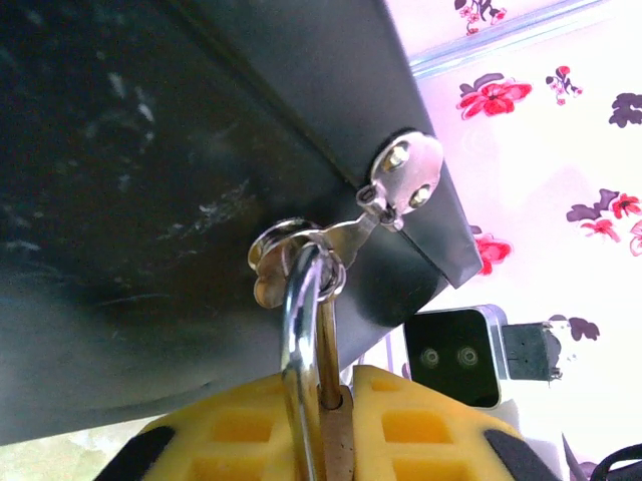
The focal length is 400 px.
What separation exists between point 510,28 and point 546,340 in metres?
0.683

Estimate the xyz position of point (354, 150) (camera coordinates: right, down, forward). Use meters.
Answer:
(0.005, -0.014, 0.062)

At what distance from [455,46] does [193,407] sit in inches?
30.44

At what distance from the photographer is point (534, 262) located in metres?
0.588

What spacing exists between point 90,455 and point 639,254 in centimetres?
65.5

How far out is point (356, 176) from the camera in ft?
0.221

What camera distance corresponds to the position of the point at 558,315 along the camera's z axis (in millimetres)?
560

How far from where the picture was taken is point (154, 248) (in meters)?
0.059

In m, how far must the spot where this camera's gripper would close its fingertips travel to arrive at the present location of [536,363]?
0.109

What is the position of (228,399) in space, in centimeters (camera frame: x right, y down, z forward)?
(-1.7, 3.0, 7.3)

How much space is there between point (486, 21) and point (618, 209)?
370mm

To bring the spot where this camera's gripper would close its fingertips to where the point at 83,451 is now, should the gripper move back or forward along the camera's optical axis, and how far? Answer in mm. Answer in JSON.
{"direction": "forward", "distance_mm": 66}

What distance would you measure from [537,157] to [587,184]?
82 millimetres

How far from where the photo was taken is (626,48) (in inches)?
23.63

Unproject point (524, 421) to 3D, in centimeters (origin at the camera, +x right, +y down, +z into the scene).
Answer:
(8.2, 7.3, 15.8)

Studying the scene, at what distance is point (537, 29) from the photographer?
2.126ft

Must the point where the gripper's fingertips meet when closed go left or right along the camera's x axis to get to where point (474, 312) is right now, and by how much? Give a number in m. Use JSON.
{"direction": "right", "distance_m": 0.064}

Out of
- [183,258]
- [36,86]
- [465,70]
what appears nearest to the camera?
[36,86]

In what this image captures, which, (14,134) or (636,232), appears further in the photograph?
(636,232)

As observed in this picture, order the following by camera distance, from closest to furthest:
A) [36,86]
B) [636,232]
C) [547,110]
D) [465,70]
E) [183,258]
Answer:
[36,86], [183,258], [636,232], [547,110], [465,70]

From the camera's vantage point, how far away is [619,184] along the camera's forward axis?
1.854 feet

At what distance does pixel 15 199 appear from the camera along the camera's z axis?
45 mm

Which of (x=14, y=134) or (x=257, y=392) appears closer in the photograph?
(x=14, y=134)

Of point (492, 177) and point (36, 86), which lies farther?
point (492, 177)

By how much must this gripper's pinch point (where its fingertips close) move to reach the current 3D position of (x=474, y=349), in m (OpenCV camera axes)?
(0.064, 0.016, 0.071)

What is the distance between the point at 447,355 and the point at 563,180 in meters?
0.546

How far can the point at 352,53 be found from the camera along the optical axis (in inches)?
1.97
